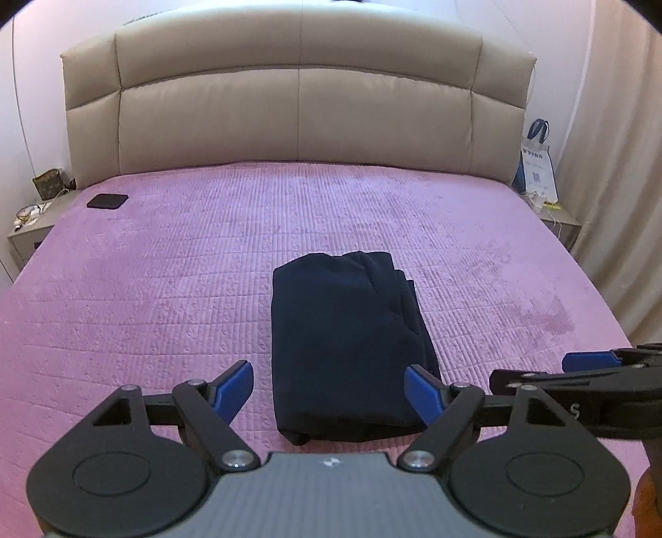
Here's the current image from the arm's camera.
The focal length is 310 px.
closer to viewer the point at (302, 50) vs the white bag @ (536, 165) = point at (302, 50)
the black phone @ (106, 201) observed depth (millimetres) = 779
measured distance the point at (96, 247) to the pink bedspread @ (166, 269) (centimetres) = 27.2
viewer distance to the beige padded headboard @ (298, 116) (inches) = 34.3
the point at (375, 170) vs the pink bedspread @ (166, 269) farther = point at (375, 170)
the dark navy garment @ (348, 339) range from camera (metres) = 0.421
